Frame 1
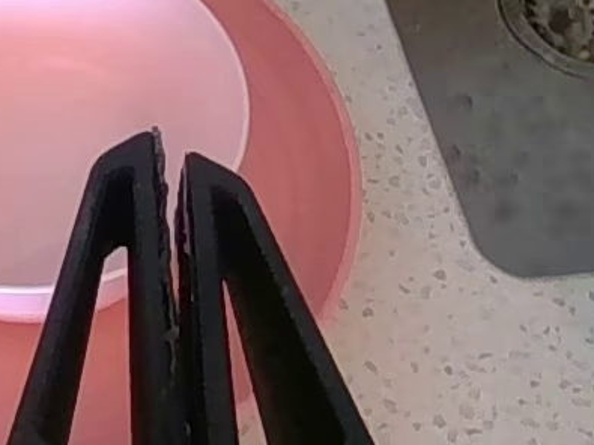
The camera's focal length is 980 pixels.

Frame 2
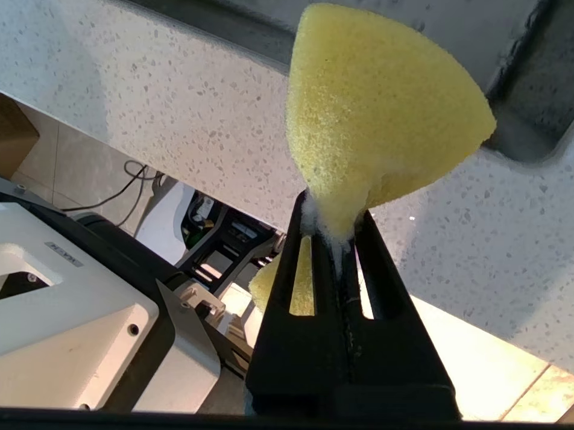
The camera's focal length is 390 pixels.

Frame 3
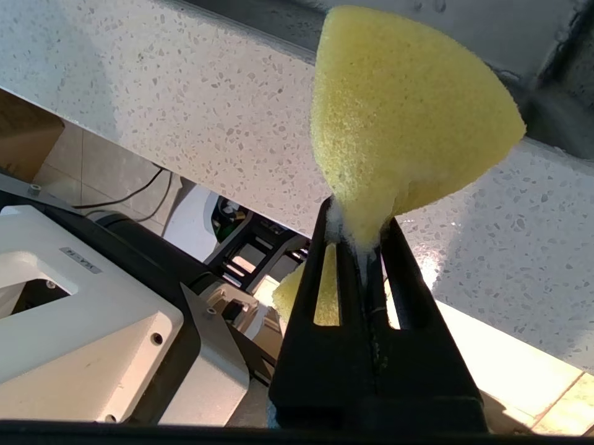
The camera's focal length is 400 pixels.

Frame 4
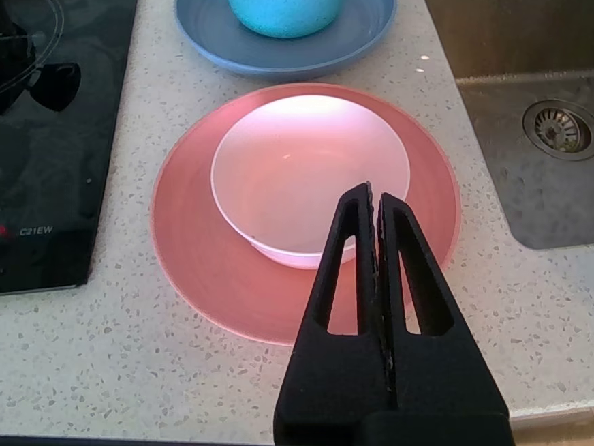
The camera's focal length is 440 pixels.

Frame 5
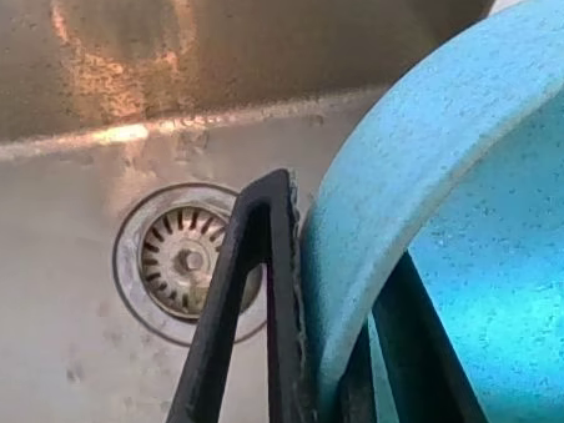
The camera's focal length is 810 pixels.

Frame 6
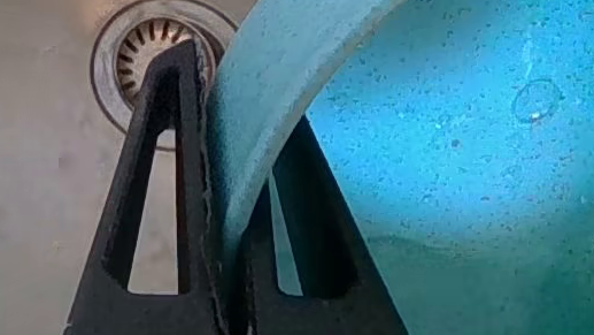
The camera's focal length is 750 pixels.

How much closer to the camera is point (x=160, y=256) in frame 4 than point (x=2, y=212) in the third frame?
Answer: 123 mm
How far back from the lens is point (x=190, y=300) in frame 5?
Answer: approximately 497 mm
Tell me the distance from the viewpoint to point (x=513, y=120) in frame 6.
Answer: approximately 165 mm
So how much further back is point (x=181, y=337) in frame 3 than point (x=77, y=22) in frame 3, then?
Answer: approximately 95 mm
